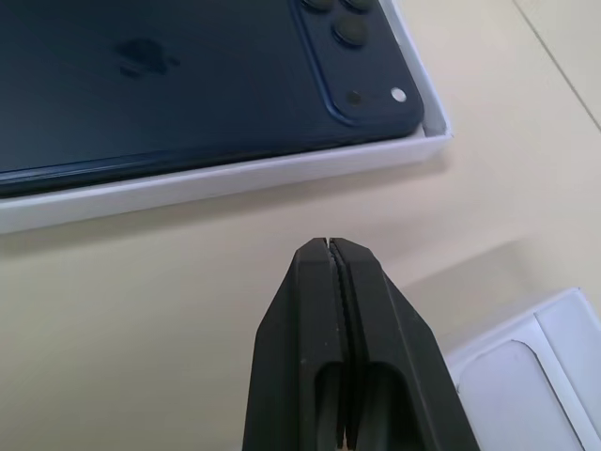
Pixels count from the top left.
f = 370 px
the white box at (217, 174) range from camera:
12 cm
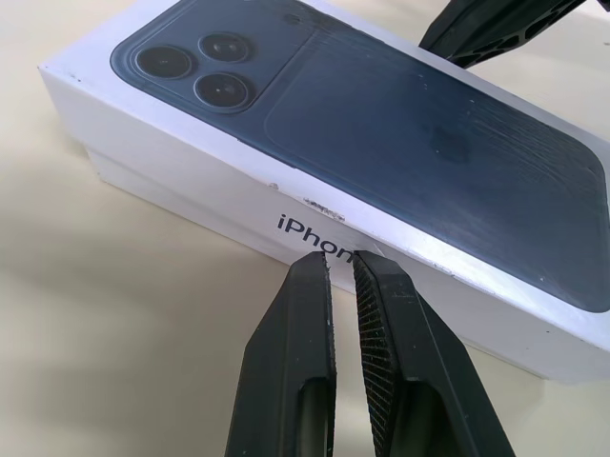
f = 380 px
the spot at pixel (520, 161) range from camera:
12 cm
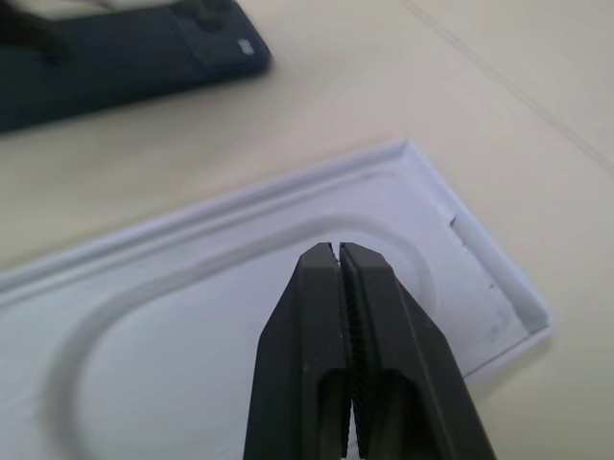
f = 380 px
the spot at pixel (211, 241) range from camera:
14 cm
